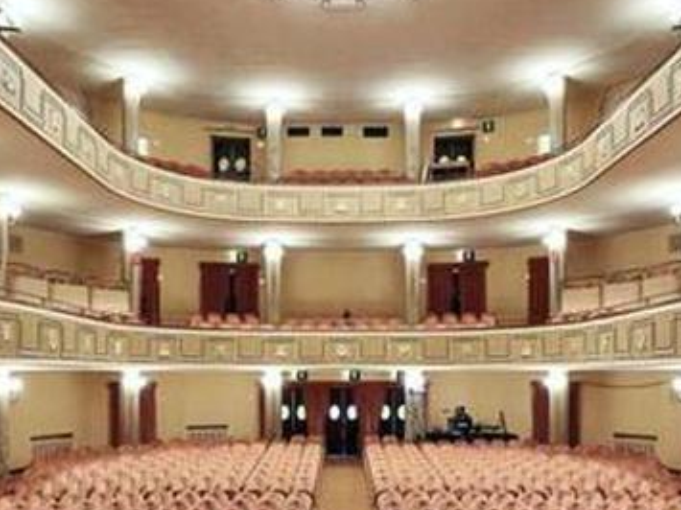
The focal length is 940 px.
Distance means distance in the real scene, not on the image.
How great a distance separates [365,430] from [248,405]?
10.8 feet

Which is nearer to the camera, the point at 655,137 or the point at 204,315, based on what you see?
the point at 655,137

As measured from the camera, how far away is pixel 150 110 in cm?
2504

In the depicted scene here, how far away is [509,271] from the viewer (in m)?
25.8

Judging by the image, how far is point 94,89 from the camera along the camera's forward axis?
22781 mm

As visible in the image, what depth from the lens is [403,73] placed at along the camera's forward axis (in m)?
22.2

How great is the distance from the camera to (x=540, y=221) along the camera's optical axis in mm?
21997

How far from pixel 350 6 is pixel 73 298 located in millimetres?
8376

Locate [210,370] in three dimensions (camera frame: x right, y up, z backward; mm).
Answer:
(-3280, -2924, -23674)

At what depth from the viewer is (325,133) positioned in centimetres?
2658

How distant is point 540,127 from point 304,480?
44.5 feet

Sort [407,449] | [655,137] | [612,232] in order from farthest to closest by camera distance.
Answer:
1. [612,232]
2. [407,449]
3. [655,137]

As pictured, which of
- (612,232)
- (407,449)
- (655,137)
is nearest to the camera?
(655,137)

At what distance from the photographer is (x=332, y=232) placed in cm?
2376

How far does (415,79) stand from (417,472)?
1064cm

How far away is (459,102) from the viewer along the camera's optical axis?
24443 mm

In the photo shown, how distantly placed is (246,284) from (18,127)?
12844mm

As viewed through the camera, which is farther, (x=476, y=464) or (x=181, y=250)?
(x=181, y=250)

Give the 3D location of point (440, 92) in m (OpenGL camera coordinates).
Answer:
(2.51, 4.07, -23.71)

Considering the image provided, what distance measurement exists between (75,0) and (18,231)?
23.8 feet

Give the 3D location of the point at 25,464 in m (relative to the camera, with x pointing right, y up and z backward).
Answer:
(-7.18, -4.80, -21.53)

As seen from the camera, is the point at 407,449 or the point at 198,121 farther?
the point at 198,121

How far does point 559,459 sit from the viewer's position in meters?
17.3
